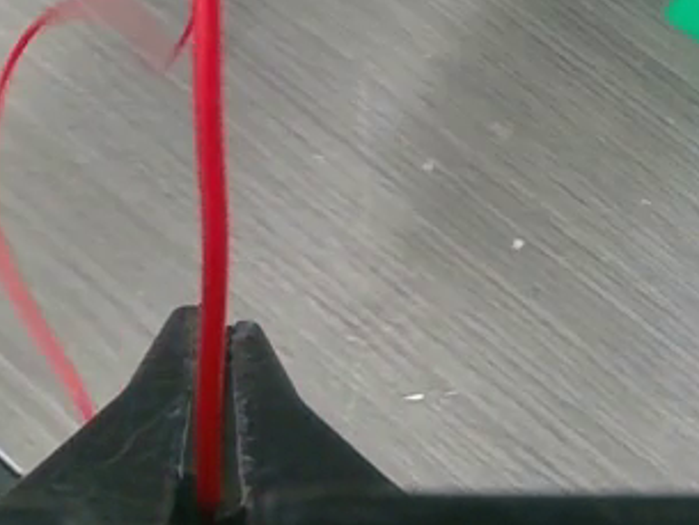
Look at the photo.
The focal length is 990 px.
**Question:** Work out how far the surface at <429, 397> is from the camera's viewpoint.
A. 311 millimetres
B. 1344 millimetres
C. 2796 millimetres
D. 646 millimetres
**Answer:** A

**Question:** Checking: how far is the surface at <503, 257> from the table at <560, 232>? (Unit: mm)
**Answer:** 18 millimetres

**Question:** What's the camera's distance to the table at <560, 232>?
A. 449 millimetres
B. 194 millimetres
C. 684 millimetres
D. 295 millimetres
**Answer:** D

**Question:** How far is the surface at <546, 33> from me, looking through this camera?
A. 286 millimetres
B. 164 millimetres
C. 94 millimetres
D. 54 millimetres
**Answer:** A

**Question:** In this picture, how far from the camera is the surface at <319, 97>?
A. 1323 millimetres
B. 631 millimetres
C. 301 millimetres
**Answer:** C

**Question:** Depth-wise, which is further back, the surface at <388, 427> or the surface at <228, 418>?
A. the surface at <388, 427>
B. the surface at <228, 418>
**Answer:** A

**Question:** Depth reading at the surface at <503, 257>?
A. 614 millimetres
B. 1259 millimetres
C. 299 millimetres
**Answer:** C

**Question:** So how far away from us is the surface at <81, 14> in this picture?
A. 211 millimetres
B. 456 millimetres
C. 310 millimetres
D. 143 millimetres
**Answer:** C

